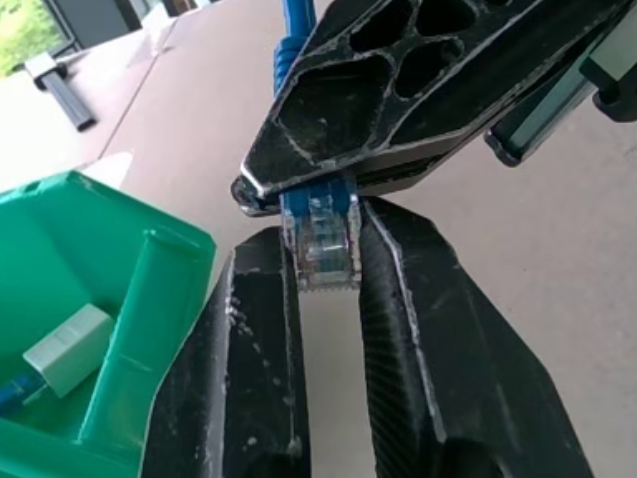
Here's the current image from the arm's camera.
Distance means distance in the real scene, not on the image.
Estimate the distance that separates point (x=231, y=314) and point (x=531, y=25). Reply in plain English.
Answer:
The direct distance between point (x=231, y=314) and point (x=531, y=25) works out to 61 mm.
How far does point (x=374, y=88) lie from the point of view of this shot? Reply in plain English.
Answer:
Judging by eye, point (x=374, y=88) is 92 mm from the camera.
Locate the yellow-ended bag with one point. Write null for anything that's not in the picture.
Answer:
null
